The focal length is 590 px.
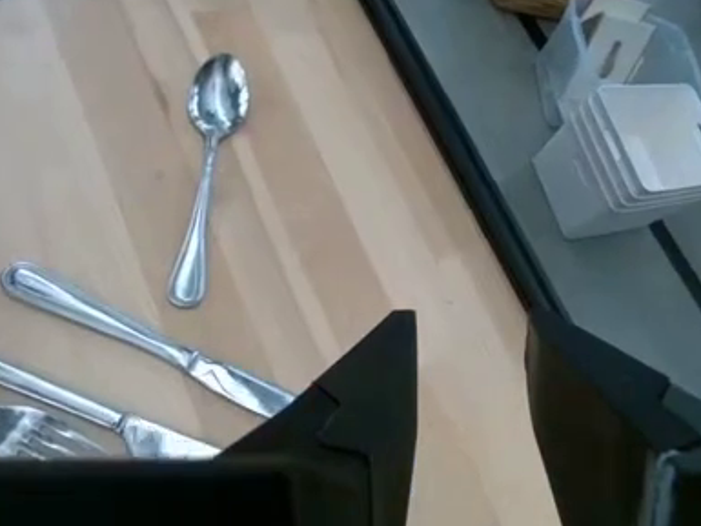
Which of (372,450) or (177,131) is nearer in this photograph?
(372,450)

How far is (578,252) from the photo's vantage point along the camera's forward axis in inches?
62.63

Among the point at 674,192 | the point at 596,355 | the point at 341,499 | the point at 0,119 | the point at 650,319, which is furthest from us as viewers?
the point at 650,319

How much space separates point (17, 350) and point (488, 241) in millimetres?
315

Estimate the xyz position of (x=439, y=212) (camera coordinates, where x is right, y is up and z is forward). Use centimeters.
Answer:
(7.0, 4.0, 45.3)

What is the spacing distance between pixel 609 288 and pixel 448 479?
136.5 centimetres

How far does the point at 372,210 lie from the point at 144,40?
0.201m

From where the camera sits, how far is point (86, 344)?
34.7 cm

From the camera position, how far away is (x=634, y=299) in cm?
158.7

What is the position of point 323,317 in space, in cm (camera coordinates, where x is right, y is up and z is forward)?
(-1.7, -3.5, 39.4)

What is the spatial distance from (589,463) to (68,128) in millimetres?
395

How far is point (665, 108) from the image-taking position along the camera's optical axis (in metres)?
1.452

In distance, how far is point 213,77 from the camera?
0.416 metres

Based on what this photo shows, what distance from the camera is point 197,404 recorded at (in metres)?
0.351

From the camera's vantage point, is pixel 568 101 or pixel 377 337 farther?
pixel 568 101

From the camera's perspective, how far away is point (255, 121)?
435 mm

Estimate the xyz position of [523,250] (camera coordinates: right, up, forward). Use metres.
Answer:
(0.132, 0.010, 0.442)

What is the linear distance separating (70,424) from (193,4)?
1.021 ft

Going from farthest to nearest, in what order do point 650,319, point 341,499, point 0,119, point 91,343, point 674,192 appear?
point 650,319, point 674,192, point 0,119, point 91,343, point 341,499

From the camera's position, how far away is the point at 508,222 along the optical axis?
447mm

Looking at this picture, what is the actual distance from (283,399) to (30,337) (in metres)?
0.140

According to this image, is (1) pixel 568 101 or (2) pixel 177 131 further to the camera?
(1) pixel 568 101

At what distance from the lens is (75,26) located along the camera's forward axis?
1.382 feet
